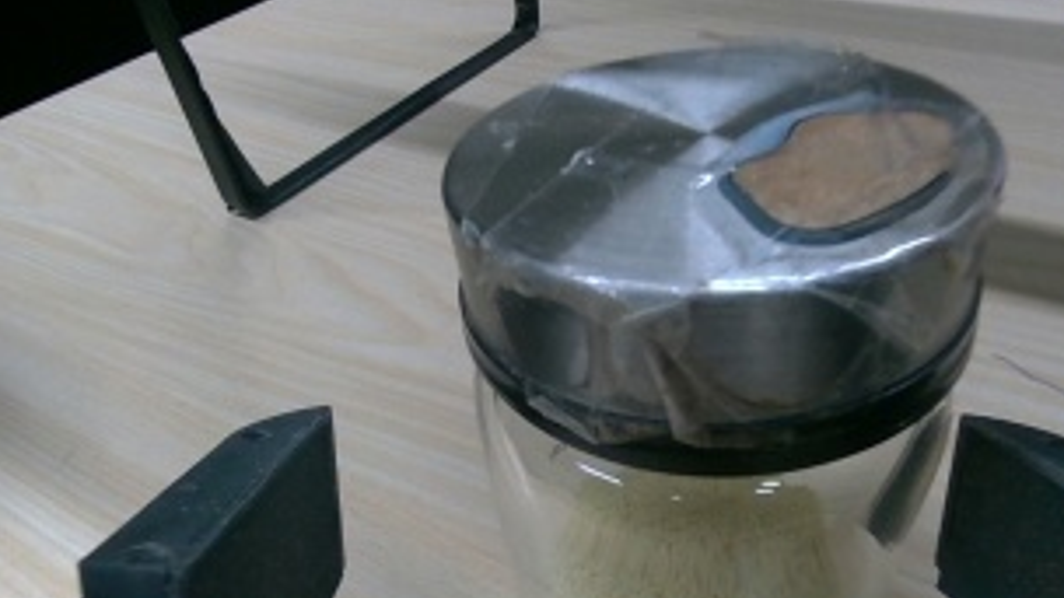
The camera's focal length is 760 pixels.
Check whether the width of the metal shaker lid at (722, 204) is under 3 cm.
No.
